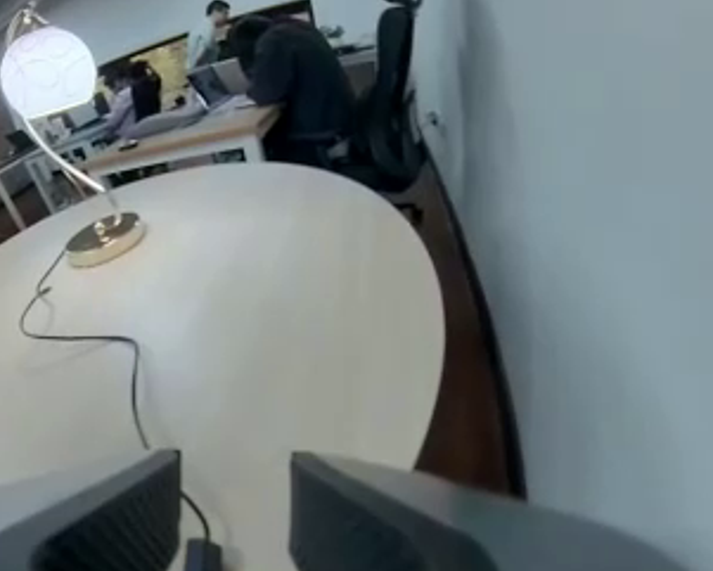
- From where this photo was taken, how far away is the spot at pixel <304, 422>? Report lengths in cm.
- That's 25.9 centimetres.
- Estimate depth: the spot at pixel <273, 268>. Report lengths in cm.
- Approximately 42.0 centimetres.
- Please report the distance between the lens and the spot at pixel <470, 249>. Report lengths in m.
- That's 1.533 metres.
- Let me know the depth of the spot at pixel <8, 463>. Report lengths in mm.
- It's 200 millimetres away.
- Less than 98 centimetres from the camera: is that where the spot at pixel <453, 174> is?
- No.
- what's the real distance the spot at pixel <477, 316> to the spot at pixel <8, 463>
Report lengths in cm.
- Around 140.4 centimetres, point to point.
